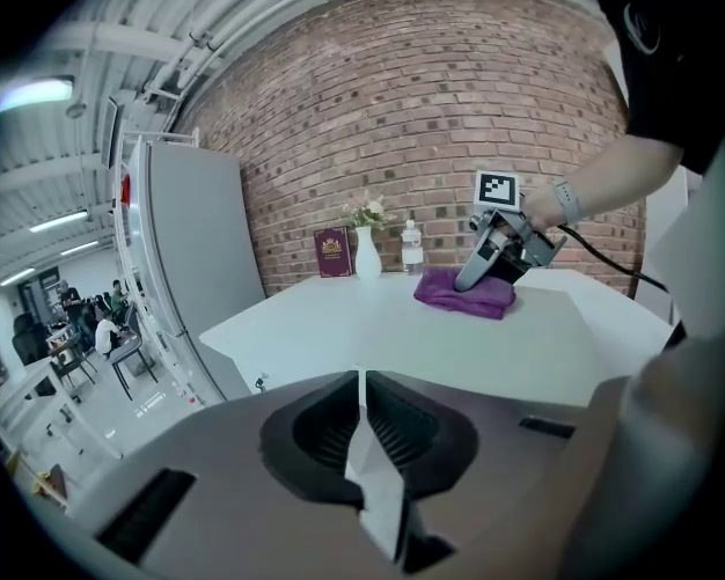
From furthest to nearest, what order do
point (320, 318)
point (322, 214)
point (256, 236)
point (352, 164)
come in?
point (256, 236) > point (322, 214) > point (352, 164) > point (320, 318)

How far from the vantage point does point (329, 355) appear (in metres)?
0.28

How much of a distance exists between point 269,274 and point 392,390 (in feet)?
3.65

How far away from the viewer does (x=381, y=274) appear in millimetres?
730

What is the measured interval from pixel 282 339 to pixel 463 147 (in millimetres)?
861

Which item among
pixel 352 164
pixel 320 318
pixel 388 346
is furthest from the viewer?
pixel 352 164

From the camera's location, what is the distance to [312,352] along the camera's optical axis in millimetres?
298

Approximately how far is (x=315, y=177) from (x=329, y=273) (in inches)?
18.10

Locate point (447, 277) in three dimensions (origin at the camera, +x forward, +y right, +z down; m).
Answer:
(0.268, 0.138, -0.020)

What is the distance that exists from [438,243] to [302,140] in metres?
0.79

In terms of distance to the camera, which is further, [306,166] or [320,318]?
[306,166]

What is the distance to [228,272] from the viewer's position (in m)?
0.76

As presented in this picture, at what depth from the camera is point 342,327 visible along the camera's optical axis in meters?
0.37

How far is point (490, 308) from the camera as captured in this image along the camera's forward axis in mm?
229

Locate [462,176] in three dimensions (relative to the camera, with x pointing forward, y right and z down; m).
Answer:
(0.538, 0.380, -0.427)

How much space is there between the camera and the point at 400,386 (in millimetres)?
86

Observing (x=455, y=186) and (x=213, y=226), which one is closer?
(x=455, y=186)

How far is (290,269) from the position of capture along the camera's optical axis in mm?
939

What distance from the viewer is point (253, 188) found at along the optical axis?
0.83m

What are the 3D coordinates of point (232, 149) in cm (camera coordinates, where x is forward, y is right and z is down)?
(78.1, -84.4, -90.8)

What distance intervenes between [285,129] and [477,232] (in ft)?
3.33

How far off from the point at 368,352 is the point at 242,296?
2.845 ft

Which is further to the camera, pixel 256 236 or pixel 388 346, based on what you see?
pixel 256 236
